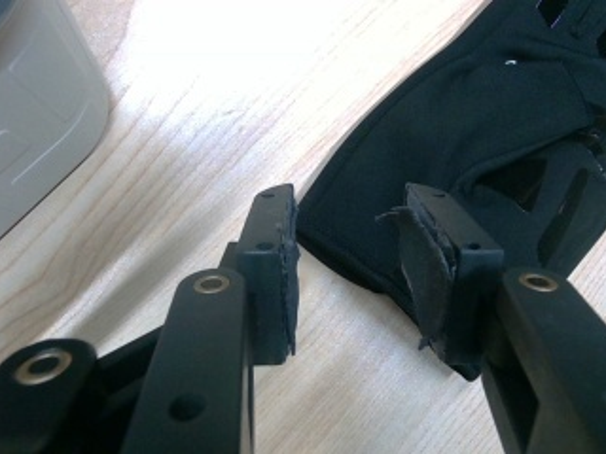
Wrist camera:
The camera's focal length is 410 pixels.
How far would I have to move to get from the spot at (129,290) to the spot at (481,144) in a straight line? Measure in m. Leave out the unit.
0.138
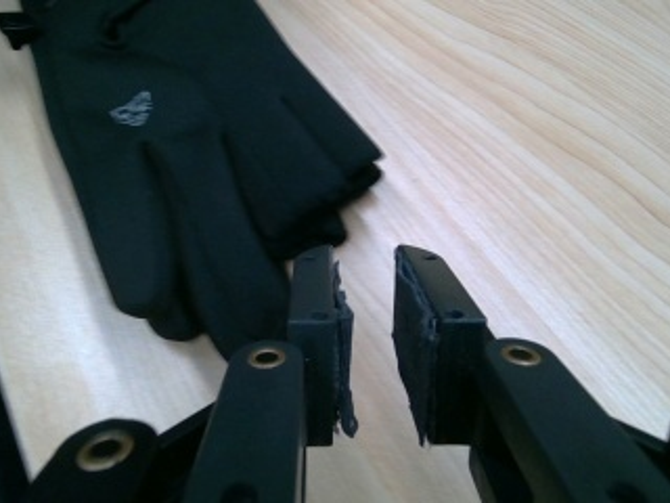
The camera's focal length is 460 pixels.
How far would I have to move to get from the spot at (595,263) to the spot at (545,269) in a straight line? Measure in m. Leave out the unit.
0.020
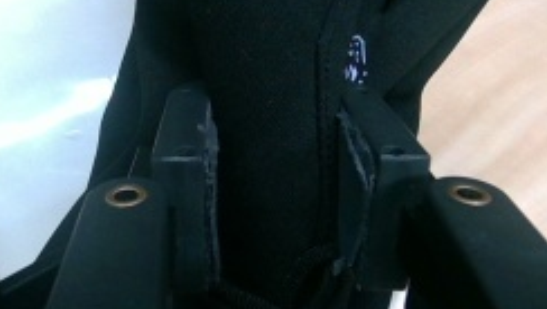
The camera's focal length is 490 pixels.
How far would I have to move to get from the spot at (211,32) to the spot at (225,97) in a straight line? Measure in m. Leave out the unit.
0.013
